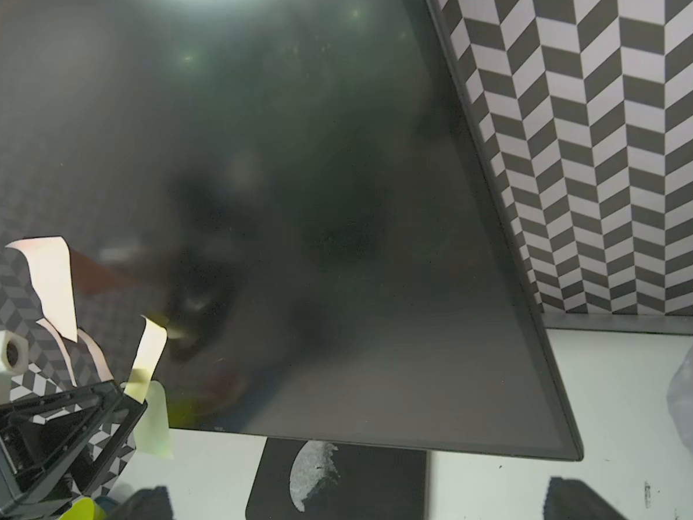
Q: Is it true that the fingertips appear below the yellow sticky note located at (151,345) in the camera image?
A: Yes.
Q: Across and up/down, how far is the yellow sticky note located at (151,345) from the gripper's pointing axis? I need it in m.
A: To center the yellow sticky note located at (151,345) on the tool axis, the gripper moves 0.135 meters to the left and 0.099 meters down.
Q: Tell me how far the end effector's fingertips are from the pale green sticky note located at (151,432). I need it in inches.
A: Roughly 13.3 inches.
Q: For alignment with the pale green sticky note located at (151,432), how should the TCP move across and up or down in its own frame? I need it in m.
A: It's 0.165 meters to the left and 0.211 meters down in the gripper's frame.
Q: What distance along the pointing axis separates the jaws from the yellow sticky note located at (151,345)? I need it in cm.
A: That'd be 18.8 centimeters.
